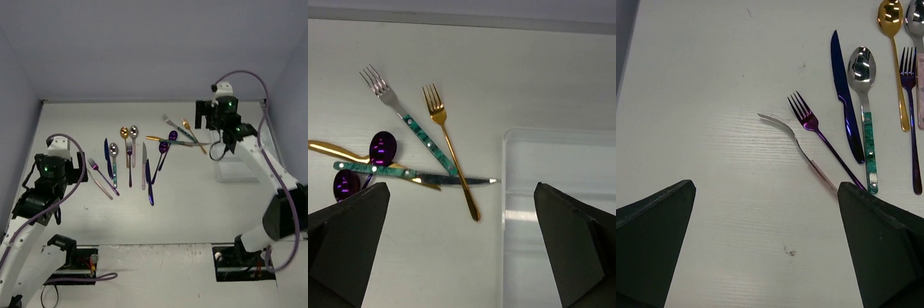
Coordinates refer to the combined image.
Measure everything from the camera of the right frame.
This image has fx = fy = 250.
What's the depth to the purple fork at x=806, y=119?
365 millimeters.
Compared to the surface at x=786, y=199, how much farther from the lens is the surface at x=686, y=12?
82 millimeters.
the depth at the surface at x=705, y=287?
326 millimeters.
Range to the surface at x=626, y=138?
383 millimeters.
